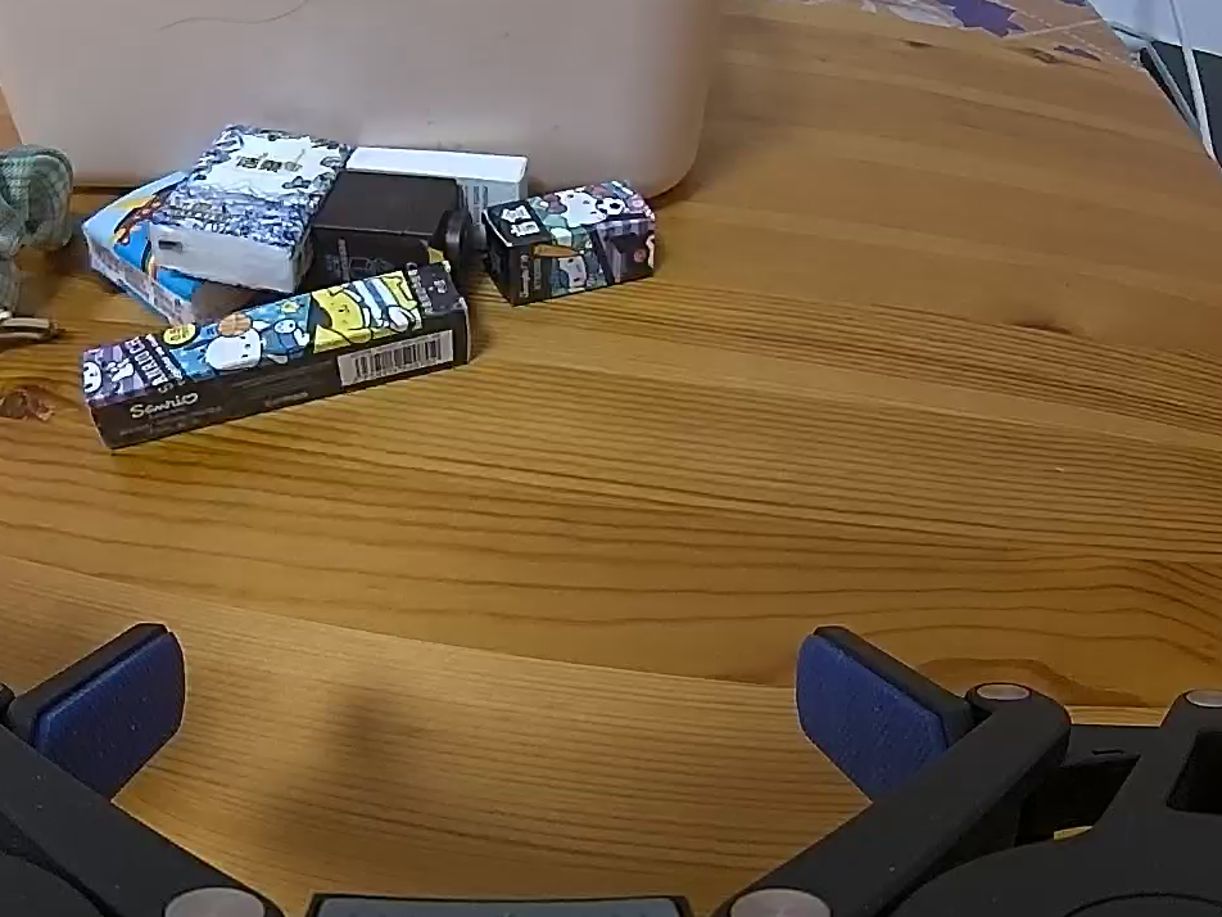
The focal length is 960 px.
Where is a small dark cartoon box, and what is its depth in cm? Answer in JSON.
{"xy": [569, 242], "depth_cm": 29.6}
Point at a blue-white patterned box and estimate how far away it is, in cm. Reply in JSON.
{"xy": [254, 207], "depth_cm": 28.1}
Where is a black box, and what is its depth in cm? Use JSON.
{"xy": [389, 226], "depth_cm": 28.8}
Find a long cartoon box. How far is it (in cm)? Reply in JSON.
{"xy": [280, 348], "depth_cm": 26.2}
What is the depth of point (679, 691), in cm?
21.3
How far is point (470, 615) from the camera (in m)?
0.229
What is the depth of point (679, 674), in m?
0.216
